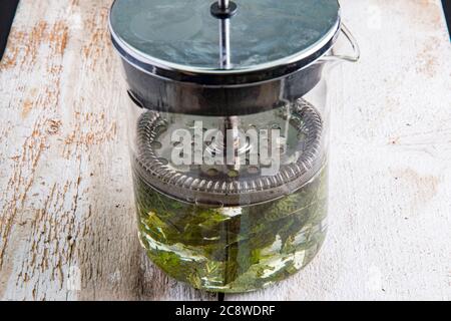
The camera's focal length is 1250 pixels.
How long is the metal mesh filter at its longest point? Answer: approx. 3.8 inches
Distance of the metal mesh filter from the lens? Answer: approx. 25.1 inches
